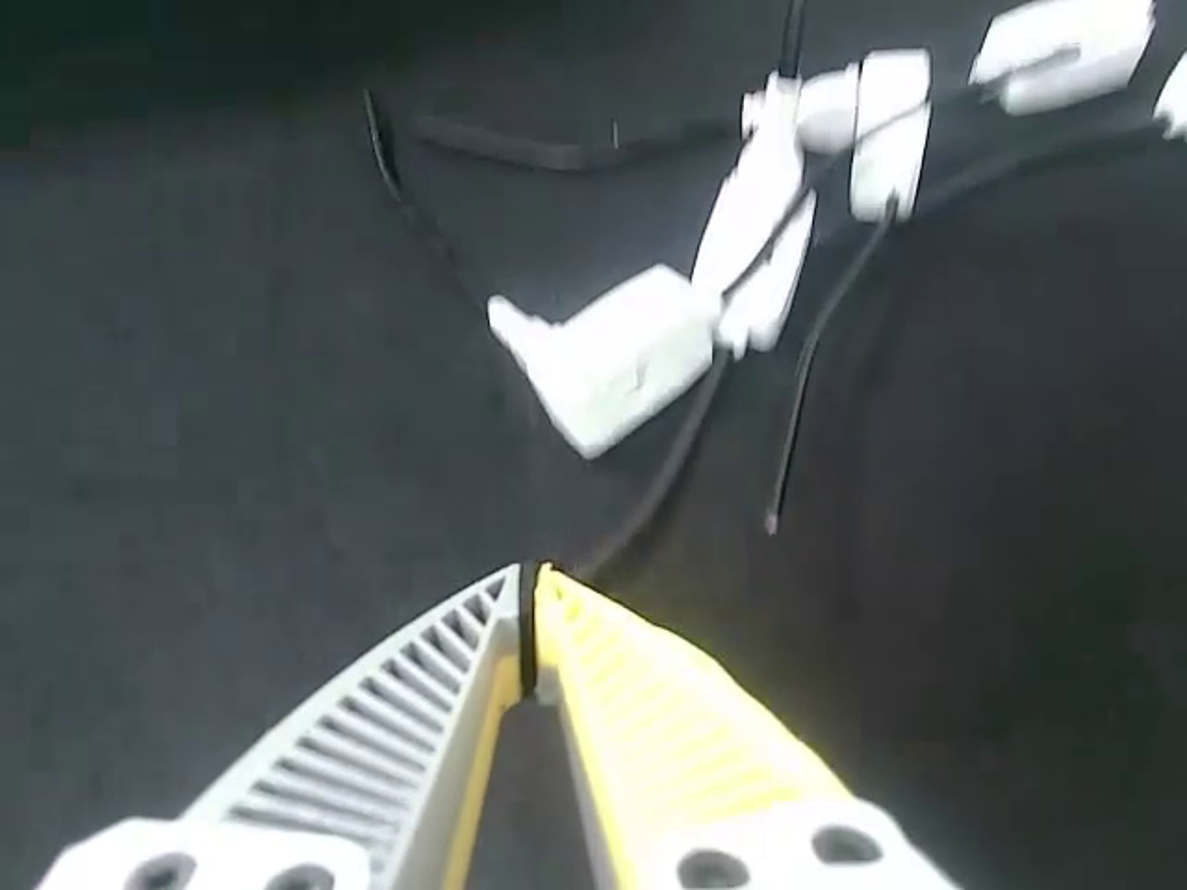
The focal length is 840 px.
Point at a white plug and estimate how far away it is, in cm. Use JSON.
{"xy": [1102, 36], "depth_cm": 28.4}
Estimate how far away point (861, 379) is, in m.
0.24
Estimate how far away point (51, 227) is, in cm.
30.5
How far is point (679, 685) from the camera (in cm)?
9.8
